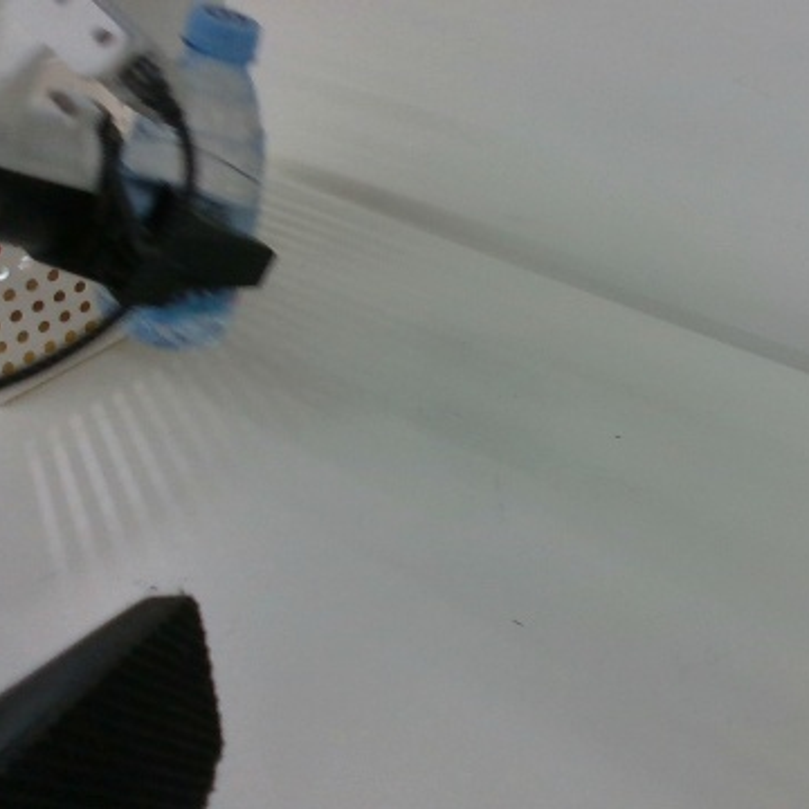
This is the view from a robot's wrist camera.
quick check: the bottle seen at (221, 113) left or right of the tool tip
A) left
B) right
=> A) left
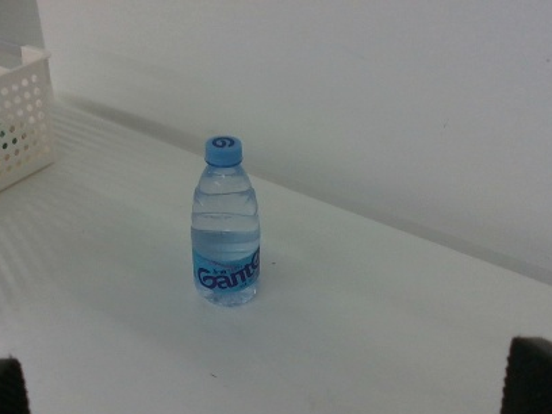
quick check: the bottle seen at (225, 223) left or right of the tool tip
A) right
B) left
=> B) left
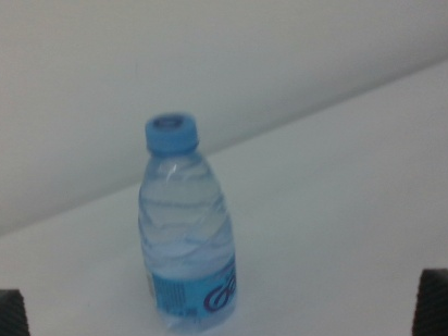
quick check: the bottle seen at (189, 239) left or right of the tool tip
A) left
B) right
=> A) left
